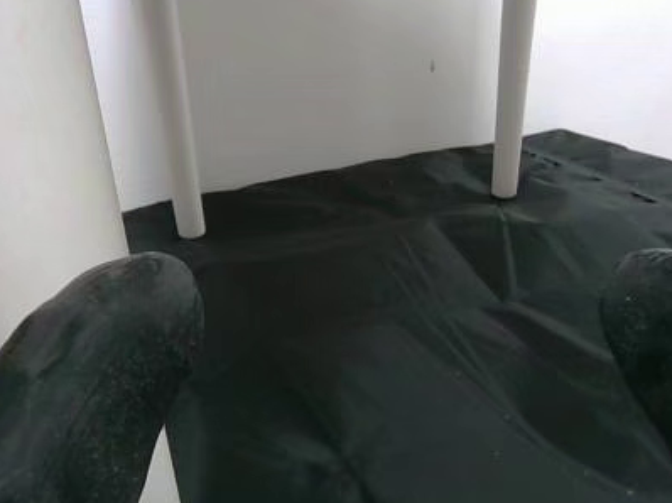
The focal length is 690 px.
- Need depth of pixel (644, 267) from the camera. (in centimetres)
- 9.0 cm
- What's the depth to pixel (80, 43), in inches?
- 4.9 in
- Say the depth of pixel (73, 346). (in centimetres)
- 6.9 cm
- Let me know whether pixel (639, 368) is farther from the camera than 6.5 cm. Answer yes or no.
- Yes
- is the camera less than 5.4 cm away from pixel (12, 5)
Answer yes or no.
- No
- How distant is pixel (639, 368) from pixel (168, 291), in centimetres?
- 6.3 cm
